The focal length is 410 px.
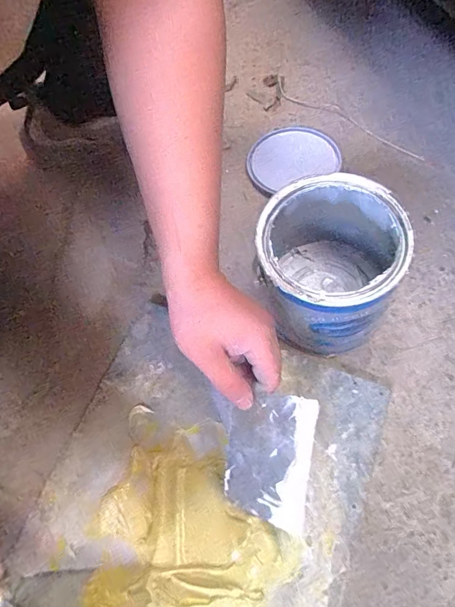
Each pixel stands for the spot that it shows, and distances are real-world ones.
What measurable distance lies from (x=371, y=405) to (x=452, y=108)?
56.1cm

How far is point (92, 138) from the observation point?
0.58m

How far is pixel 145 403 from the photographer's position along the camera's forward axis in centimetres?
49.1

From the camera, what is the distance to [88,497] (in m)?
0.45

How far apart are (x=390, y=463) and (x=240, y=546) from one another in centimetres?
18.3

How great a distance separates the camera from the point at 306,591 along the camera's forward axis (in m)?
0.40

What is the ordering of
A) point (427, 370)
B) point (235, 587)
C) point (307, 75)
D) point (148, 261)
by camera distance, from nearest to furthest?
1. point (235, 587)
2. point (427, 370)
3. point (148, 261)
4. point (307, 75)

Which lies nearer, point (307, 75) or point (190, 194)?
point (190, 194)

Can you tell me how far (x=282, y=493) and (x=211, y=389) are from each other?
15.2 cm

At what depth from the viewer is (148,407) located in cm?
48.9

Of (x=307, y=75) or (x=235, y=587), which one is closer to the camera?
(x=235, y=587)

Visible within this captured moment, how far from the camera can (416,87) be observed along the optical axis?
0.71 metres

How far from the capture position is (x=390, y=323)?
1.719ft

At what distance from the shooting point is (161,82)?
0.976 ft

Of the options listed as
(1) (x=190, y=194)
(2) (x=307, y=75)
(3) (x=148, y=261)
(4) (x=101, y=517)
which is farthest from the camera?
(2) (x=307, y=75)

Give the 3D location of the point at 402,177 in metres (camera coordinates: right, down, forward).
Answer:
(0.272, -0.196, 0.610)

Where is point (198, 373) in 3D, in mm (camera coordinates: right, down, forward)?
(-35, 84, 503)

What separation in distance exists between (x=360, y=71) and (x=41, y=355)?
727 mm

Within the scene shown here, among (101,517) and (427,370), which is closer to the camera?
(101,517)

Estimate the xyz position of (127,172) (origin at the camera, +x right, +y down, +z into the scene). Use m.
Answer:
(-0.143, -0.190, 0.583)

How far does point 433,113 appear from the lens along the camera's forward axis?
0.69 metres

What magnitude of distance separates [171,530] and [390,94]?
0.76 m

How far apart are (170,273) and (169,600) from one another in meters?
0.31
